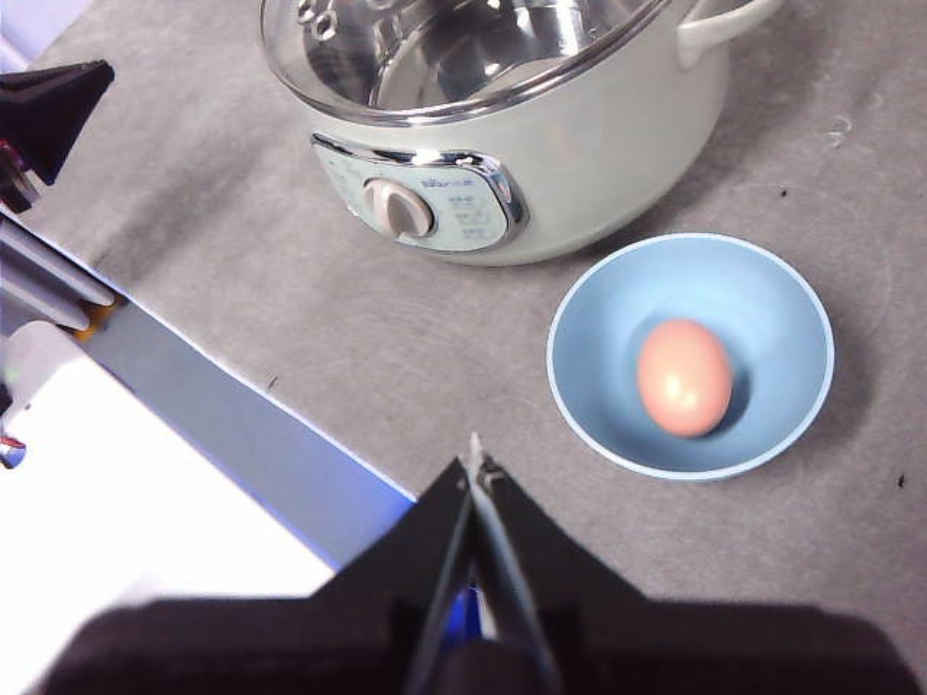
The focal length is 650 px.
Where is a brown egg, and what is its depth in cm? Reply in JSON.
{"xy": [684, 377], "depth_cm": 30.2}
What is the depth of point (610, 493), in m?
0.327
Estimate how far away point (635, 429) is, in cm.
32.3
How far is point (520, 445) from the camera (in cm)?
35.2
